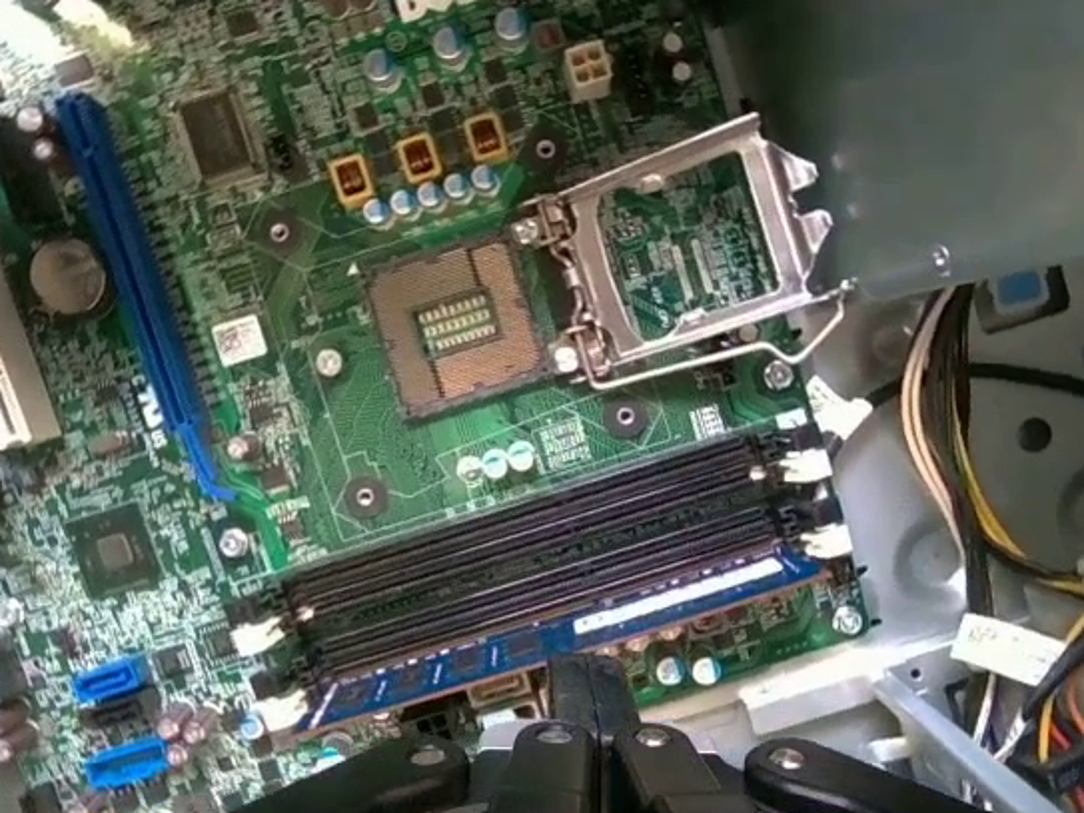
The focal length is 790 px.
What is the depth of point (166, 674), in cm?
22.1
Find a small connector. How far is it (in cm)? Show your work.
Pixel: (589, 66)
Edges: (586, 43), (591, 100)
Size in pixels = √((591 - 586)² + (100 - 43)²) = 57 px
Actual size ≈ 1.4 cm
Distance = focal length · actual size / size in pixels = 790 · 1.4 / 57 = 19.4 cm
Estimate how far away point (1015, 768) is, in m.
0.206
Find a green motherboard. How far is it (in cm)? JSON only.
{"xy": [336, 126], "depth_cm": 21.1}
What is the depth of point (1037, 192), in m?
0.118
